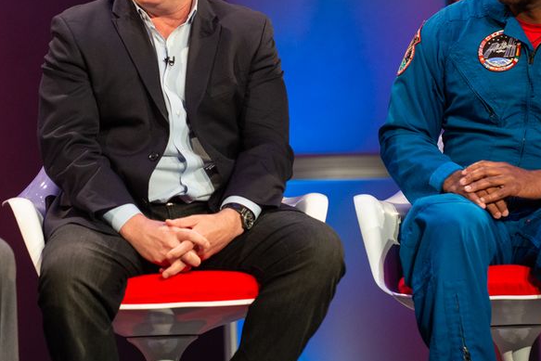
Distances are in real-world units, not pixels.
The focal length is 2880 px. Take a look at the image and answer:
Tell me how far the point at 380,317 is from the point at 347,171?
0.59 m

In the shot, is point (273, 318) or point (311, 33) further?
point (311, 33)

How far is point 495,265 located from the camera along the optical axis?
7.11m

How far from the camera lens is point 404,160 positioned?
7553 millimetres

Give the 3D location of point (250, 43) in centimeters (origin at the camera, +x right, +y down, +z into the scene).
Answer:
(-5, -36, 762)

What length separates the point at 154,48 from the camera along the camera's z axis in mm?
7480

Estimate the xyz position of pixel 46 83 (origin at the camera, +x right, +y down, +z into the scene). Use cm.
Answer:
(-58, -25, 743)

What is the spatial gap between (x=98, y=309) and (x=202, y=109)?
0.96 meters

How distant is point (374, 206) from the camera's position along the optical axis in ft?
24.1

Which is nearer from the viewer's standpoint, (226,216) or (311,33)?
(226,216)

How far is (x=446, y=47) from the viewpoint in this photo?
7793mm

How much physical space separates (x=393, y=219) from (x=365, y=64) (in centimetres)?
247

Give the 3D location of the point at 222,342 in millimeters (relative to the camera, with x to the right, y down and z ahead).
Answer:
(-223, 749, 13286)

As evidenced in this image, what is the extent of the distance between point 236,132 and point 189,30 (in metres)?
0.31

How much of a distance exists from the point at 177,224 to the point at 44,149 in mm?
500

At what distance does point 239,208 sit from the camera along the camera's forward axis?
7119mm

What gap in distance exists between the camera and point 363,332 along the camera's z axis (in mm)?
10010

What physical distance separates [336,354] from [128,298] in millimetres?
3162

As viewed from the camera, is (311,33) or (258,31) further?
(311,33)

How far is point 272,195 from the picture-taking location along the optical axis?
7.22 metres

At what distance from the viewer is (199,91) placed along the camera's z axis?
24.3 ft
